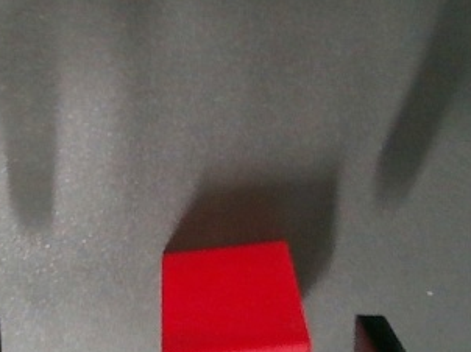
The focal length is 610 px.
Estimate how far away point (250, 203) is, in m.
0.16
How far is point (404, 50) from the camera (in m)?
0.14
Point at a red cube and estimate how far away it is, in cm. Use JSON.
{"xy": [237, 348], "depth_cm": 13.6}
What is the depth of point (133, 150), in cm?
14.9
